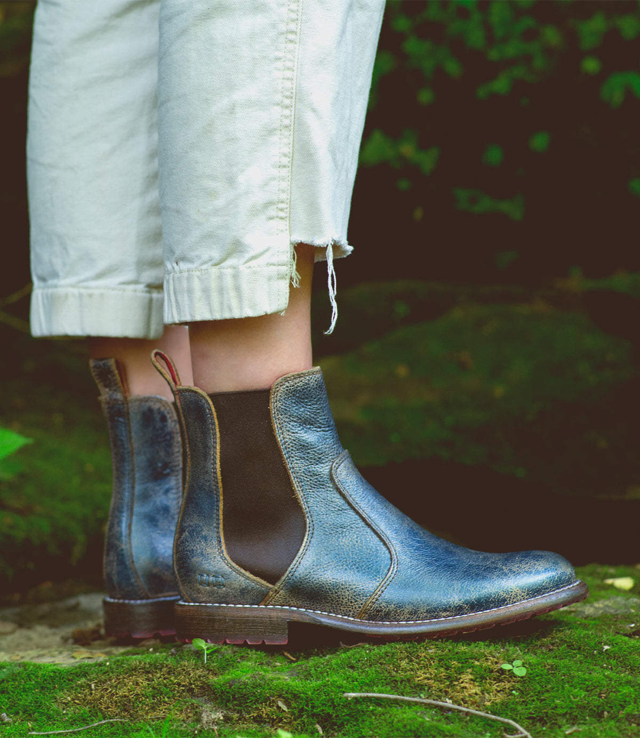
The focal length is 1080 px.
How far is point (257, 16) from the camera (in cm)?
65.5
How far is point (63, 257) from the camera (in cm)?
79.6
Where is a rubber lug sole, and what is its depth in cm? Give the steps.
Pixel: (281, 616)
Endpoints: (178, 628), (588, 593)
Size in the image = √((588 - 178)² + (628 - 593)²) = 411 px
Real size ≈ 26.8 cm
Depth = focal length × real size / size in the image = 1080 × 26.8 / 411 = 70.4 cm
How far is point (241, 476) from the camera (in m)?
0.713
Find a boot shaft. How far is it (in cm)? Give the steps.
Pixel: (140, 487)
Endpoints: (113, 359), (146, 598)
Size in the image = √((146 - 113)² + (598 - 359)²) = 241 px
Real size ≈ 18.1 cm
Depth = focal length × real size / size in the image = 1080 × 18.1 / 241 = 81.1 cm
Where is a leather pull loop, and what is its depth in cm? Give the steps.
Pixel: (109, 378)
Endpoints: (98, 359), (121, 399)
Size in the image = √((121 - 98)² + (399 - 359)²) = 46 px
Real size ≈ 3.5 cm
Depth = focal length × real size / size in the image = 1080 × 3.5 / 46 = 82.2 cm
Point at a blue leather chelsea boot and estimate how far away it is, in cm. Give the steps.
Pixel: (322, 535)
Endpoints: (189, 476), (555, 609)
Size in the image = √((555 - 189)² + (609 - 476)²) = 389 px
Real size ≈ 25.5 cm
Depth = focal length × real size / size in the image = 1080 × 25.5 / 389 = 70.8 cm
